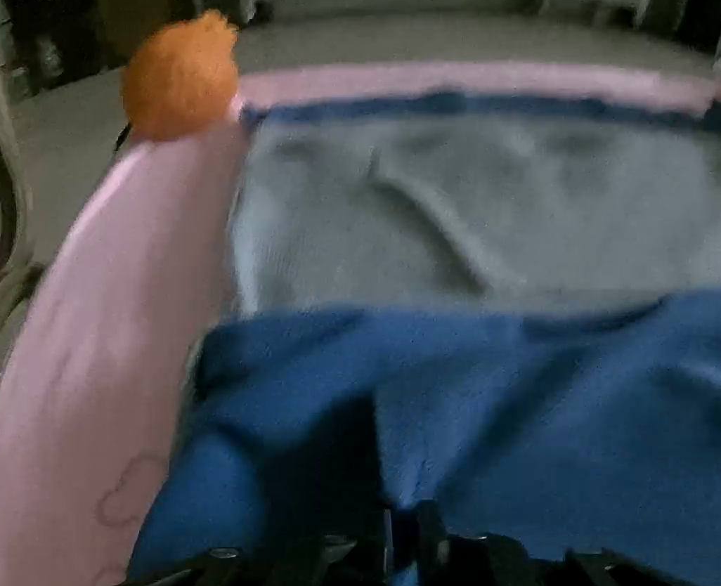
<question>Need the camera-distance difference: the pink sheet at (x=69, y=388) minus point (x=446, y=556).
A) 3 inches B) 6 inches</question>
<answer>B)</answer>
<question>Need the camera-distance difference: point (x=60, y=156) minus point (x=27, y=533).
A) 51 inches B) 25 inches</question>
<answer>A)</answer>
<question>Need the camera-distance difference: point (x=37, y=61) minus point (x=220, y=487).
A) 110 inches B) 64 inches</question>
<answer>B)</answer>
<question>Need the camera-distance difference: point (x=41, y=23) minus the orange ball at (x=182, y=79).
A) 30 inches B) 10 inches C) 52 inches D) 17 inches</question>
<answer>C)</answer>
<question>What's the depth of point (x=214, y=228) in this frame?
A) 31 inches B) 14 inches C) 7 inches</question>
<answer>B)</answer>
